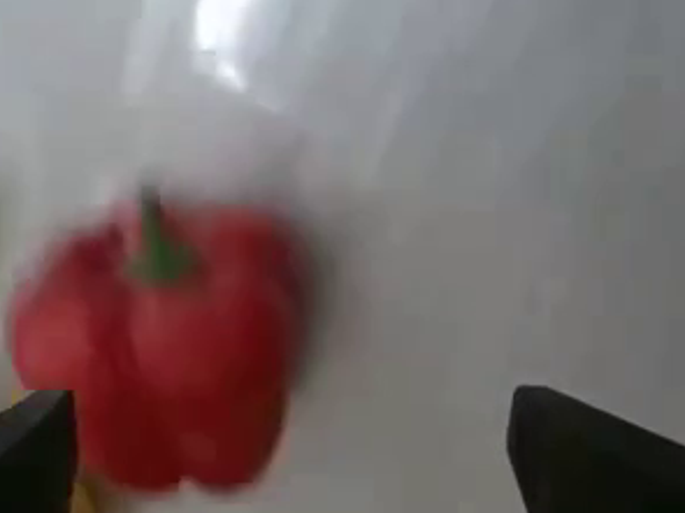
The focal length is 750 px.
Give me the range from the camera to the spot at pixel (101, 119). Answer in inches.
8.6 inches
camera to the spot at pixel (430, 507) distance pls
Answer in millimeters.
237 millimeters
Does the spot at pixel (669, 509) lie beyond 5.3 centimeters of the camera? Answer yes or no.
yes
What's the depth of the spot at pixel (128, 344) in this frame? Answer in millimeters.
156 millimeters
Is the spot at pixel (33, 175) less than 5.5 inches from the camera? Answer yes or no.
no
